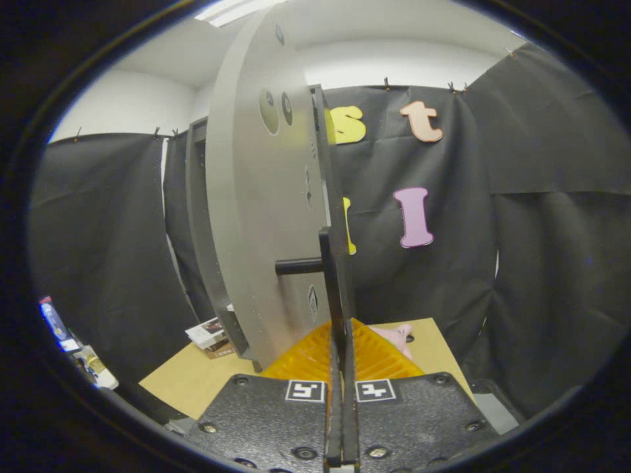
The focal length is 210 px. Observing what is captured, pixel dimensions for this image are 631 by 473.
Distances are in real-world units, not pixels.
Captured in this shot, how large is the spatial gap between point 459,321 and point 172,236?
1.157 meters

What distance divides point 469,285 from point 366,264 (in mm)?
353

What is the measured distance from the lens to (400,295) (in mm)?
543

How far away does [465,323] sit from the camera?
509mm

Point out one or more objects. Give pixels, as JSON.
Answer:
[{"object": "black bar handle", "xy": [334, 276]}, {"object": "small printed box", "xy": [210, 334]}, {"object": "short black post", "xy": [298, 266]}, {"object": "grey shoe cabinet door", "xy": [259, 217]}, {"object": "pink shoe", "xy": [398, 336]}, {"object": "wooden table", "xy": [193, 378]}]

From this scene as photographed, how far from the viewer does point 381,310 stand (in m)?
0.551

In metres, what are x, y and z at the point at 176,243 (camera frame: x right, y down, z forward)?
(-0.597, 0.031, 0.759)

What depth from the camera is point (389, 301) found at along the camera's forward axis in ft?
1.794

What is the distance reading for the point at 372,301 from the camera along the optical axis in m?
0.553

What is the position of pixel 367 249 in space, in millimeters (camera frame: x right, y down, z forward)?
(133, 40, 539)

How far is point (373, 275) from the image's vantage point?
54.3 centimetres

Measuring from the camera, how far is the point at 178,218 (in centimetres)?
75.0

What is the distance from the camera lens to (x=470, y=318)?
0.508 m
